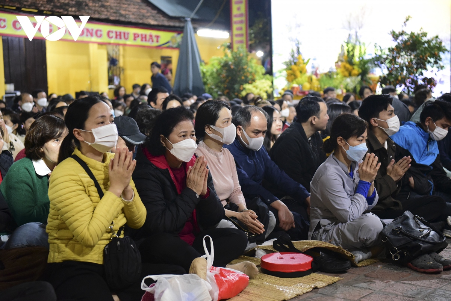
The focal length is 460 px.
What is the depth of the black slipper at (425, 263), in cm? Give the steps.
Edge pixels: (407, 264), (442, 267)
True span parallel to the image plane ≈ 30.3 cm
Apparent span = √((442 - 407)² + (267 - 264)²) = 35 px
Depth = focal length · true span / apparent span = 460 · 30.3 / 35 = 398.2 cm
